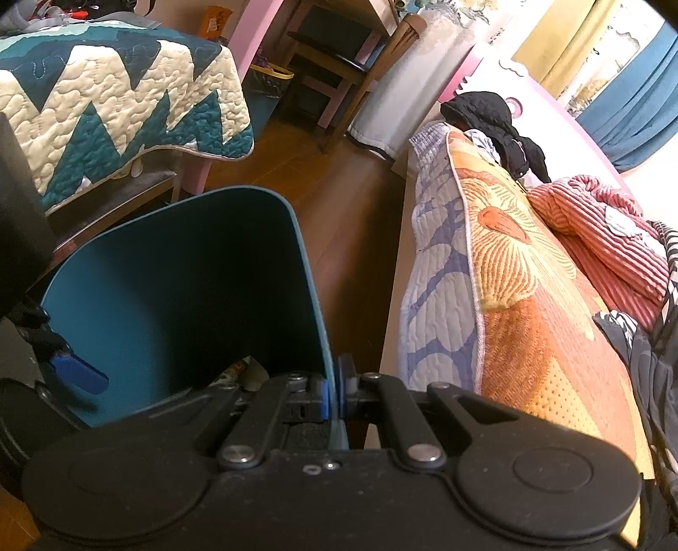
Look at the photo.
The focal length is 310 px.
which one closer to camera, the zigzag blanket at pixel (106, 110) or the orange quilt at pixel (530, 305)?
The orange quilt.
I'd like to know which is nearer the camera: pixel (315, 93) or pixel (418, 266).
Pixel (418, 266).
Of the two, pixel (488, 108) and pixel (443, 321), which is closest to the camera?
Pixel (443, 321).
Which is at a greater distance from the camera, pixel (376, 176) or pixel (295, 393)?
Pixel (376, 176).
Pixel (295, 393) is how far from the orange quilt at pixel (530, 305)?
Around 0.19m.
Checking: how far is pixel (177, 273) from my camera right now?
Around 0.25m.
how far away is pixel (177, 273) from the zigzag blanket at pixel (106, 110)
Around 0.23m.
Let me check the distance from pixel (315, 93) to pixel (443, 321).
Around 1.62m.
